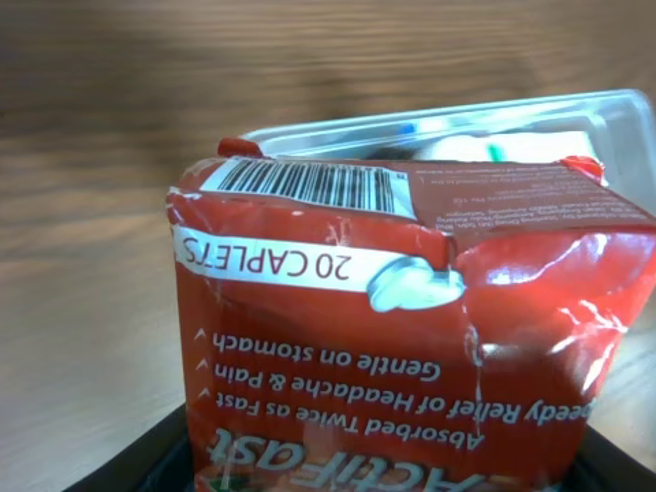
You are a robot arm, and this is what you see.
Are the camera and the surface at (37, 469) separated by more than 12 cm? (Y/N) Y
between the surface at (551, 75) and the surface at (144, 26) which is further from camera the surface at (551, 75)
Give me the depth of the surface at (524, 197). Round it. 7 cm
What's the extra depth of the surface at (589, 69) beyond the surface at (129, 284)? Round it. 19 cm
